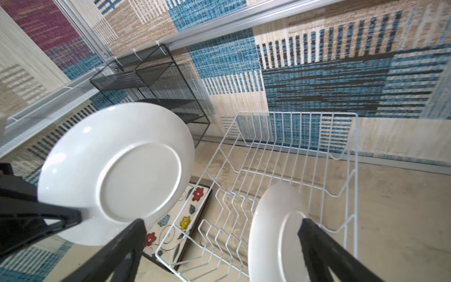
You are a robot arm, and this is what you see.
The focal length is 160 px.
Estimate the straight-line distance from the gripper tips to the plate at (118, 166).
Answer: 16.8 centimetres
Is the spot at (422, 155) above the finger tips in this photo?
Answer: yes
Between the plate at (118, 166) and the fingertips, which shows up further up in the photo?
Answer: the plate at (118, 166)
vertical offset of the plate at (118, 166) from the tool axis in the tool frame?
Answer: down: 2.8 centimetres
